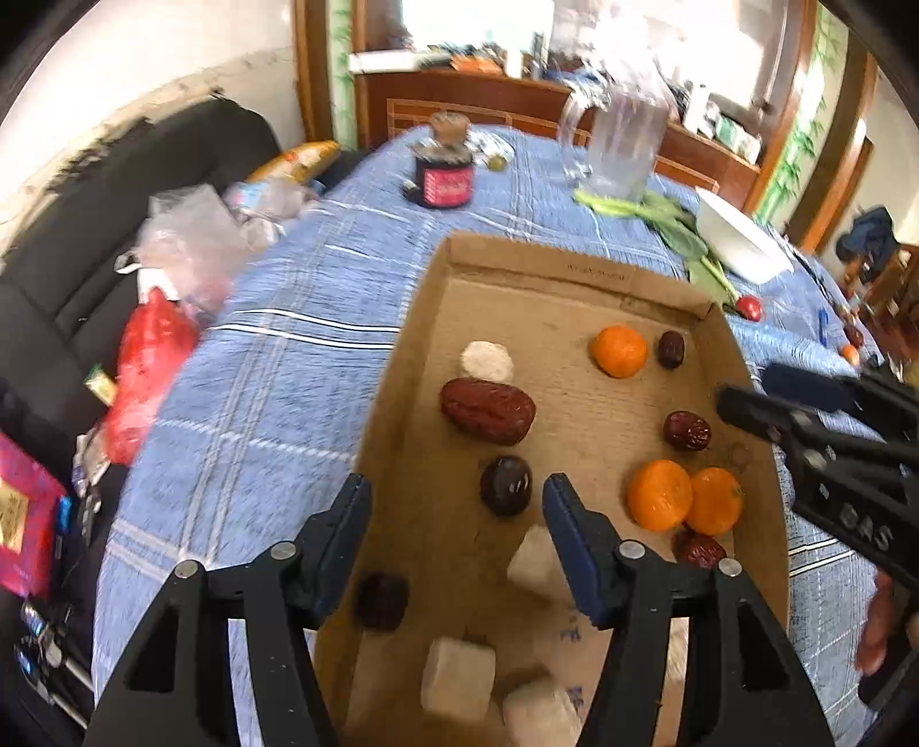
Query: How much does the large wrinkled red date at (495, 413) measure along its longest side? In m, please. Reply in plain English.
Result: I'd put the large wrinkled red date at (495, 413) at 0.044 m.
Query: Please report the distance between the lens and the white bowl at (738, 242). In m, please. Reply in plain English.
Result: Somewhere near 0.256 m.
Query: How wide does the large wrinkled red date at (495, 413) measure? In m, please. Reply in plain English.
Result: Approximately 0.026 m.
Query: Work out whether the cardboard tray at (540, 301) or the large wrinkled red date at (495, 413) is the more distant one. Reply in plain English.
Result: I'd go with the cardboard tray.
